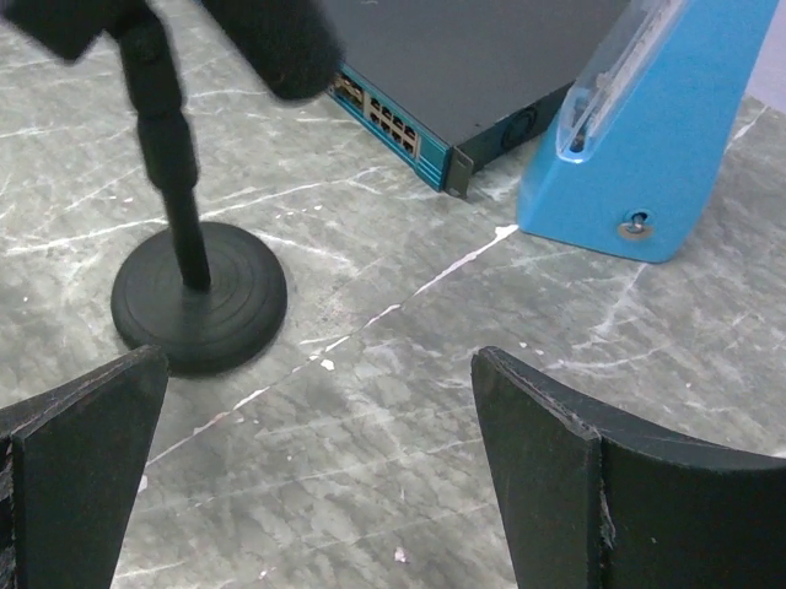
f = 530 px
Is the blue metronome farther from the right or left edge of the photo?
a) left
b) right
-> a
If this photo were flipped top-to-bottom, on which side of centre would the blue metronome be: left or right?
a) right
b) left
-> a
